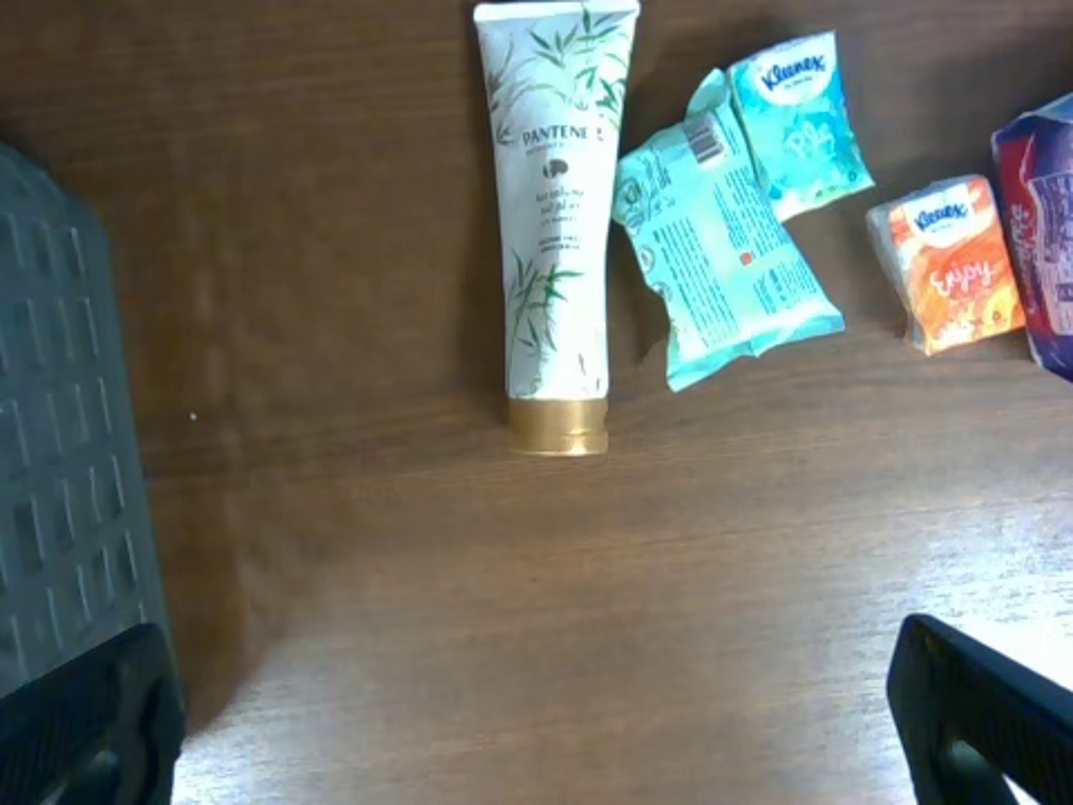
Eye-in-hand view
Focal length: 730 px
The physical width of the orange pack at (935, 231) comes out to 5.5 centimeters.
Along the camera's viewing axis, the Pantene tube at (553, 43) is 32.9 centimeters out.
